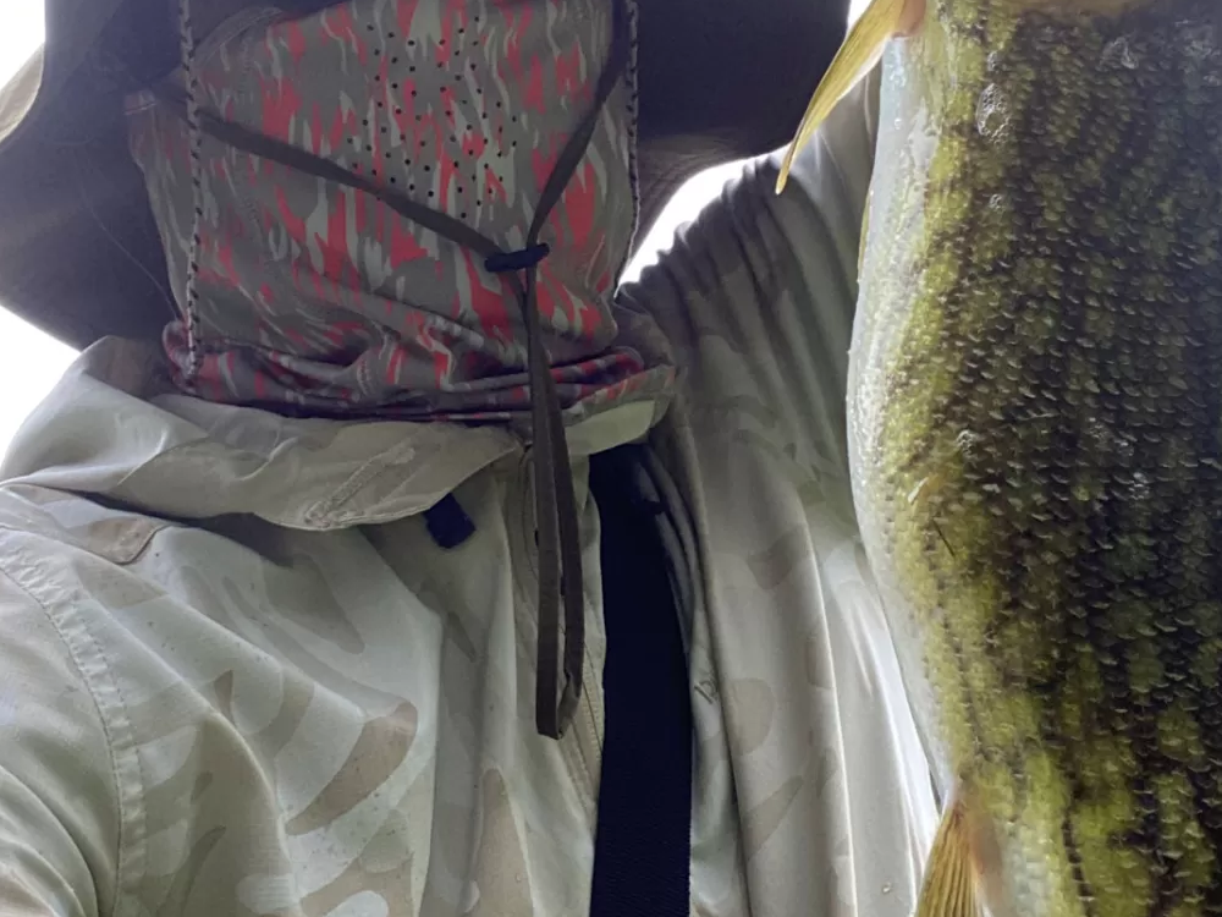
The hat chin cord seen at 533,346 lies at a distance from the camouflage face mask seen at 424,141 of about 7.8 cm.
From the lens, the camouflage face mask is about 58.1 cm away.
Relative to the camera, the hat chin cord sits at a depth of 56.3 cm.
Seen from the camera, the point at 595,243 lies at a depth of 60.3 cm.
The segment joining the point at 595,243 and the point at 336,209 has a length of 8.9 cm.
